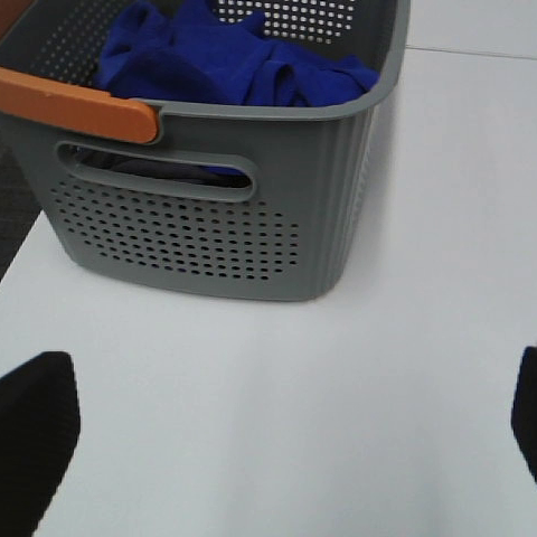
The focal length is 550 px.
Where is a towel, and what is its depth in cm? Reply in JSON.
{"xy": [226, 62], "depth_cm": 48.2}
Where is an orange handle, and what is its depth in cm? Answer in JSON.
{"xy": [47, 95], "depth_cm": 28.7}
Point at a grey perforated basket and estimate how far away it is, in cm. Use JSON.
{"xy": [222, 228], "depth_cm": 35.9}
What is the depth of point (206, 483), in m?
0.345
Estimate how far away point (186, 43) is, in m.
0.494
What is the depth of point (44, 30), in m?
0.407
